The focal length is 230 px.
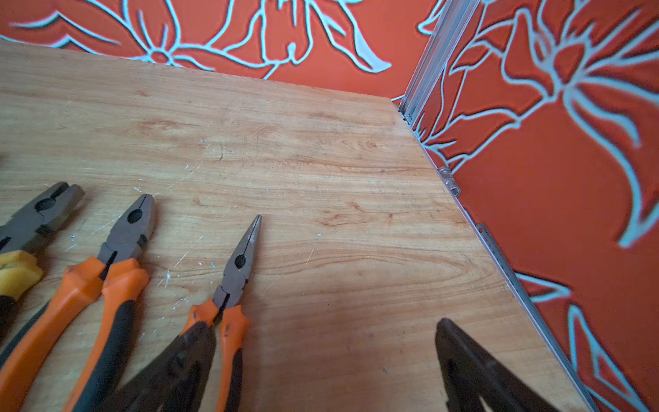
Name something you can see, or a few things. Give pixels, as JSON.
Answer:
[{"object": "orange-and-black needle-nose pliers", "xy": [238, 266]}]

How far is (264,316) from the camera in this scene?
0.554 feet

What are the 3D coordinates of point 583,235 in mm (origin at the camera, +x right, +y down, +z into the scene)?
(258, 31, 228)

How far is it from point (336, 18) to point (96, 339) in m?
0.485

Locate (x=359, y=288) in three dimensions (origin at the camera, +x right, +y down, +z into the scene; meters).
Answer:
(0.032, 0.070, 0.198)

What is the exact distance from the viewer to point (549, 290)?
24.7cm

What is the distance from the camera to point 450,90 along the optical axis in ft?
1.314

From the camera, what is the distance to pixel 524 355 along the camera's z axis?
19.3cm

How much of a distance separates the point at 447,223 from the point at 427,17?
0.373 metres

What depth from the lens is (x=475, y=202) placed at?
1.107 ft

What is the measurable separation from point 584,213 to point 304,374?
0.297m

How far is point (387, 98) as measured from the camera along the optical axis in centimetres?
46.3

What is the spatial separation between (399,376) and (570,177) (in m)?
0.257

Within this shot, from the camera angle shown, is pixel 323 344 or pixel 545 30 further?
pixel 545 30

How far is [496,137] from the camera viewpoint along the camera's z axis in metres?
0.315

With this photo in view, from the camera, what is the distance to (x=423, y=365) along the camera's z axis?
0.171 m

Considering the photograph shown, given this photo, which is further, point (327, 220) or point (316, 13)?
point (316, 13)

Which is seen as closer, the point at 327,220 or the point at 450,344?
the point at 450,344
